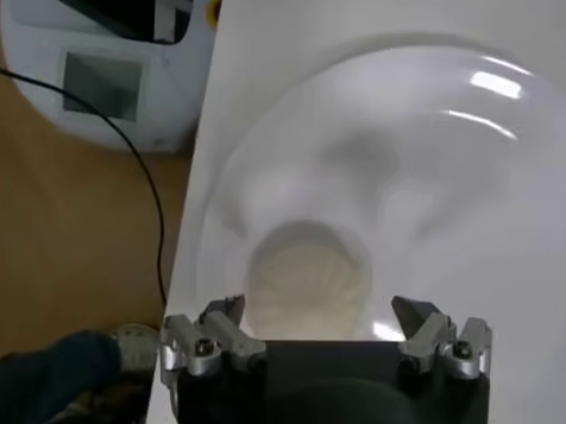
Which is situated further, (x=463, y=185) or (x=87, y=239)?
(x=87, y=239)

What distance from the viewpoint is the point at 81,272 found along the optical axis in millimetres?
1122

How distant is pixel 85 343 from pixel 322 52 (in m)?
0.93

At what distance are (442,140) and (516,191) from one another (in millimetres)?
65

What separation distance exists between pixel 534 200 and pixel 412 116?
0.11 meters

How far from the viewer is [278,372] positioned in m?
0.14

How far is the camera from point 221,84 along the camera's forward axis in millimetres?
304

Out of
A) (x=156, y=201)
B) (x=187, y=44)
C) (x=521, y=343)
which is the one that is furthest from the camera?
(x=156, y=201)

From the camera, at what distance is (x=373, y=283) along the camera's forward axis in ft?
0.93

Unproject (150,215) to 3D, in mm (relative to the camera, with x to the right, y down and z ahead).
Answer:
(-363, 10, 1100)

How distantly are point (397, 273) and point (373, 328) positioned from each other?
0.142 feet

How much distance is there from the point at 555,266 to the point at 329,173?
0.18 m

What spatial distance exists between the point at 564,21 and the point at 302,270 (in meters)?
0.27

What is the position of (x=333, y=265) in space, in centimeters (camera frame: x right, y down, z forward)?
(3.5, 3.7, 26.8)

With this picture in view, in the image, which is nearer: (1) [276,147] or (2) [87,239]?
(1) [276,147]

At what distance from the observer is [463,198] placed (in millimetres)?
280

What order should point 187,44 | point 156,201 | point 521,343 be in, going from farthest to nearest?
point 156,201, point 187,44, point 521,343

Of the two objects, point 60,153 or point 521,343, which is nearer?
point 521,343

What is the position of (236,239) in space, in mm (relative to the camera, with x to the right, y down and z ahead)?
(-33, 19, 280)

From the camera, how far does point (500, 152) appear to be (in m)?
0.28

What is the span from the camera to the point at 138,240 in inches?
43.45

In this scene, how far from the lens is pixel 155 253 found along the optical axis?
3.611ft

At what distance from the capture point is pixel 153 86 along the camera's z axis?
0.85 meters
